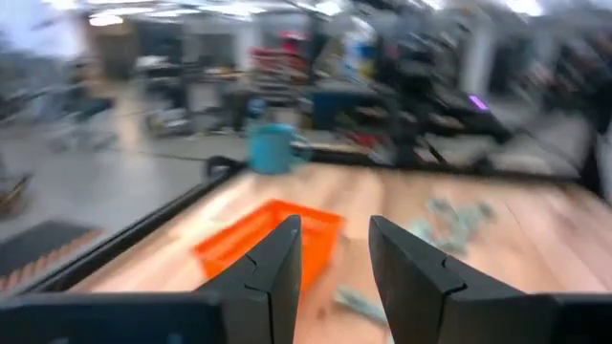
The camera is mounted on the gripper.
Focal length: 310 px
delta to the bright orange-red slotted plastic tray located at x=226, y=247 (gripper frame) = left by 93 millimeters, then down by 118 millimeters, then forward by 169 millimeters
